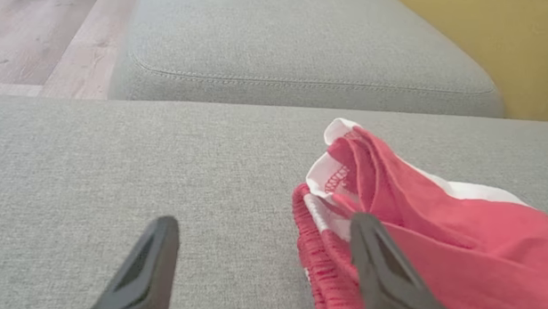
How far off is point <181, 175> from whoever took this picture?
~28.5 cm
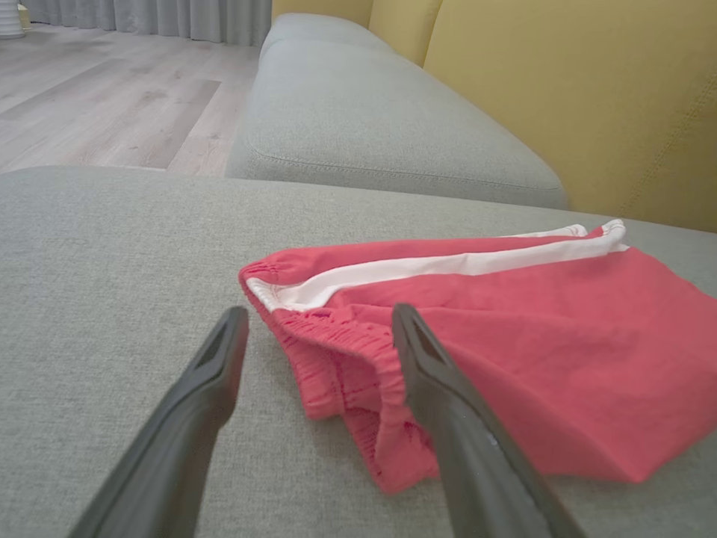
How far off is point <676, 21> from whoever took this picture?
~54.6 cm
